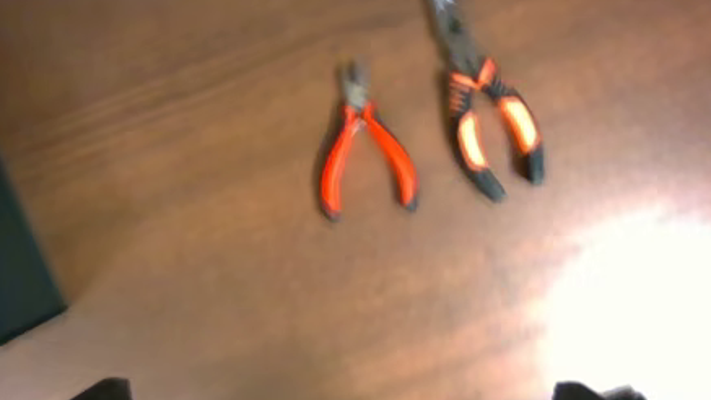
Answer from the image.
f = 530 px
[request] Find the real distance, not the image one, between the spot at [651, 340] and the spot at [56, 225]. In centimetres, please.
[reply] 45.7 cm.
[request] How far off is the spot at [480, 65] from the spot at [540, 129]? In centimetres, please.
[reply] 6.3 cm.
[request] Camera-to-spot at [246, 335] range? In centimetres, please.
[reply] 40.0 cm.
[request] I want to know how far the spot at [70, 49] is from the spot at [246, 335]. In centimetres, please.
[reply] 25.1 cm.
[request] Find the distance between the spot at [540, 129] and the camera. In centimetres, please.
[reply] 38.1 cm.
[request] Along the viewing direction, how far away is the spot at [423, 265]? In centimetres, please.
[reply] 39.2 cm.
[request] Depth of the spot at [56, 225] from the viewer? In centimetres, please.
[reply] 39.7 cm.
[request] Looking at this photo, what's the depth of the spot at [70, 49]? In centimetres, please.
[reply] 38.7 cm.
